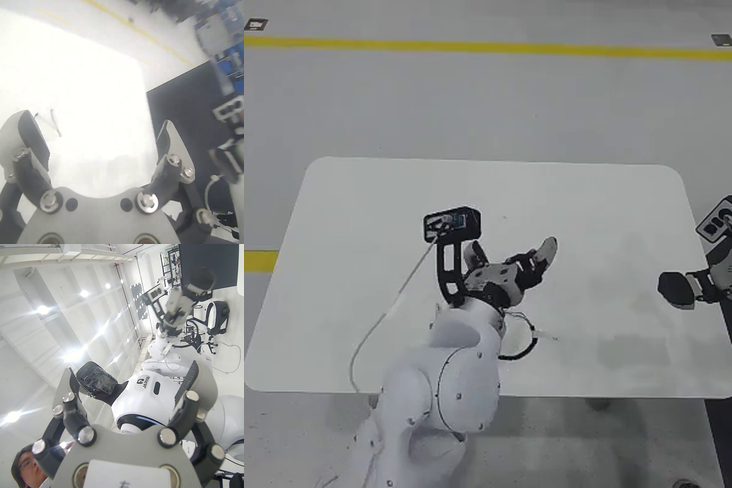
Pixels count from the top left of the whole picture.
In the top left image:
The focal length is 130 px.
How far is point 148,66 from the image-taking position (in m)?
2.162

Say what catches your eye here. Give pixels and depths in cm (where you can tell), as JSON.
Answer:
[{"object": "table", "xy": [14, 68], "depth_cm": 30.0}, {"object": "zip tie", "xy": [56, 123]}]

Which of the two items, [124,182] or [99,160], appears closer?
[99,160]

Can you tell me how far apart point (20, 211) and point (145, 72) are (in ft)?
7.037

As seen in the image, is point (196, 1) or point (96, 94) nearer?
point (96, 94)

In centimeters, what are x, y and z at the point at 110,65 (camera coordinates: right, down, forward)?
(-4.9, -25.1, 55.8)

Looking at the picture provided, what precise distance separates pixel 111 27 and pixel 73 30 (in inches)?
27.78

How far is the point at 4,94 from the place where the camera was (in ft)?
0.896

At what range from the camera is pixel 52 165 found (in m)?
0.318

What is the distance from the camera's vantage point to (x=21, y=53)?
320 millimetres

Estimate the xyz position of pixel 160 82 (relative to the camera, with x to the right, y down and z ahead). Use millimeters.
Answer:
(649, -673, 2283)

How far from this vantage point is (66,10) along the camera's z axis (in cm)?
129.6

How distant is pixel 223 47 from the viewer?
454.5 cm

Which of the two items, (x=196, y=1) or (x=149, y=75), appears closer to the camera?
(x=149, y=75)

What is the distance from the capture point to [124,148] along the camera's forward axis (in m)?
0.494

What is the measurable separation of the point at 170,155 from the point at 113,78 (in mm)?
508

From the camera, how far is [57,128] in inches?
13.67

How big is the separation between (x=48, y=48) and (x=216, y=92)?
78.6cm
